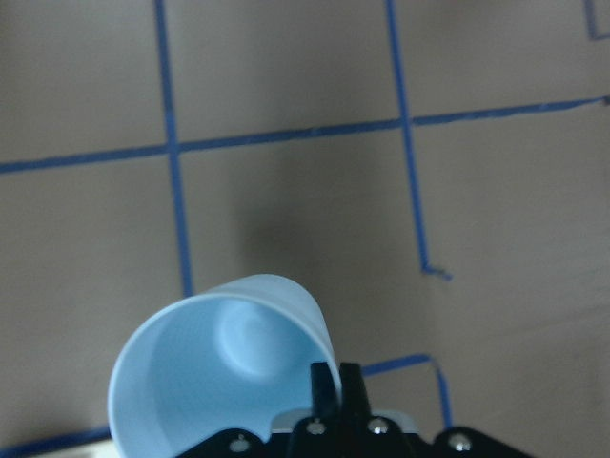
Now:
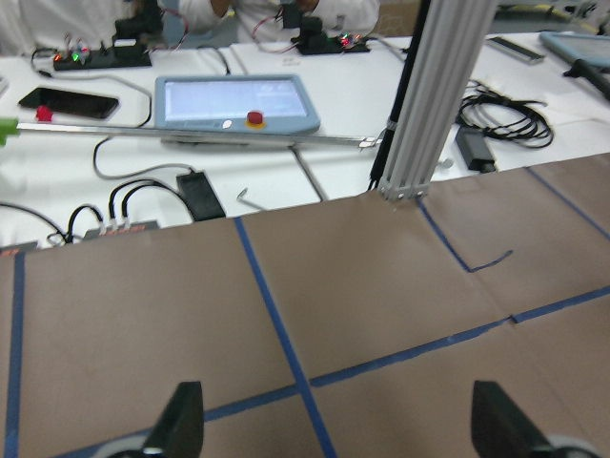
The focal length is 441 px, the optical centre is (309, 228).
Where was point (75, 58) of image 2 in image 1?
out of view
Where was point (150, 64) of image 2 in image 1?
out of view
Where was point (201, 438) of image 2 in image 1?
on the gripper
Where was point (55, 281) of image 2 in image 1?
out of view
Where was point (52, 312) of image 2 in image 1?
out of view
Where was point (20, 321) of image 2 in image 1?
out of view
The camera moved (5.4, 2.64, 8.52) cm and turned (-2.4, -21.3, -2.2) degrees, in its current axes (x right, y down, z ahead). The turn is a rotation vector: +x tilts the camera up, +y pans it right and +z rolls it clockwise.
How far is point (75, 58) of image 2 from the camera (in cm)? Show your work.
In image 1: out of view, so can't triangulate
Estimated depth ≈ 95.8 cm
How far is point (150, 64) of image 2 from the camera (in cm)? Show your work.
In image 1: out of view, so can't triangulate
Estimated depth ≈ 97.0 cm
